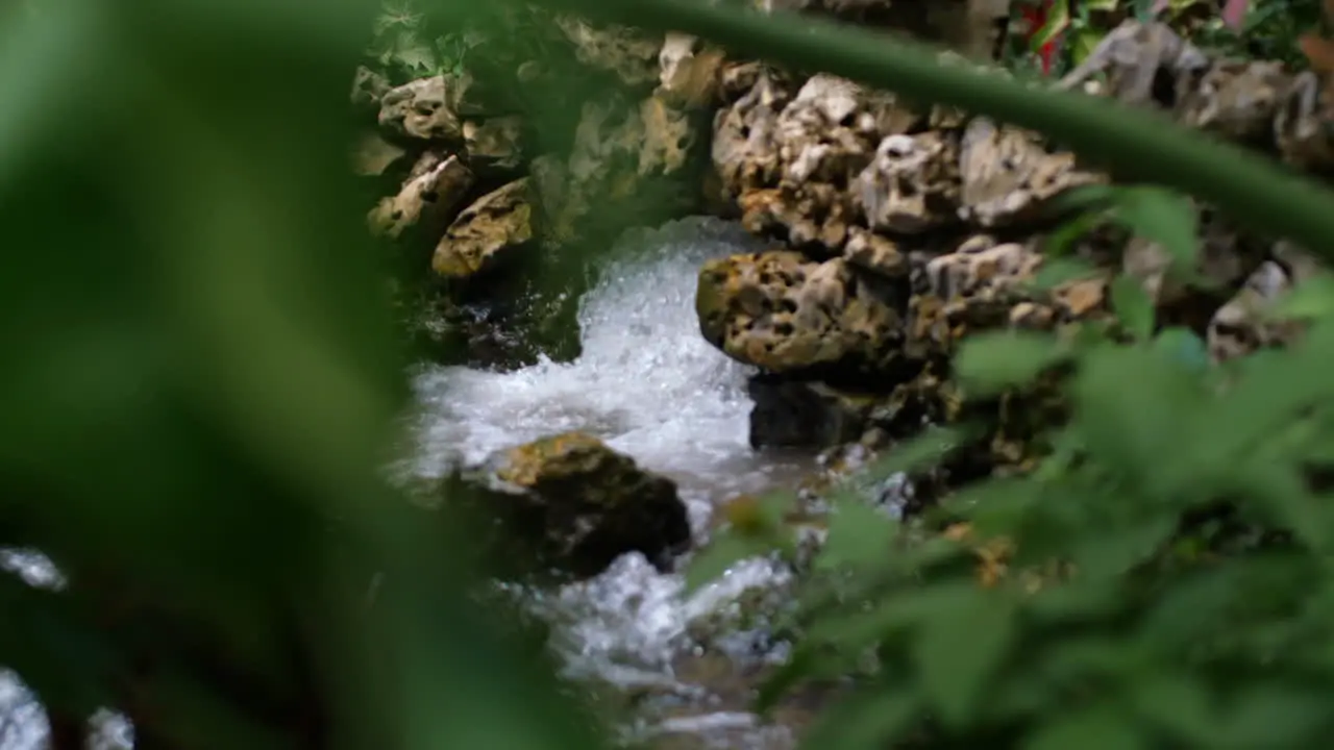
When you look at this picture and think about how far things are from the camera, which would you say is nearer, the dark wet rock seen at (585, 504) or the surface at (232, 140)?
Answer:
the surface at (232, 140)
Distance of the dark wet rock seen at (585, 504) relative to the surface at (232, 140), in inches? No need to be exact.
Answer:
69 in
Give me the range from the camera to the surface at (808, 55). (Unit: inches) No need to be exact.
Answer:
45 in
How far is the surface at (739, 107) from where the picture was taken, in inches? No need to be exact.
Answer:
133 in
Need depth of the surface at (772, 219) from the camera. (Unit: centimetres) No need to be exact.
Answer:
332 cm
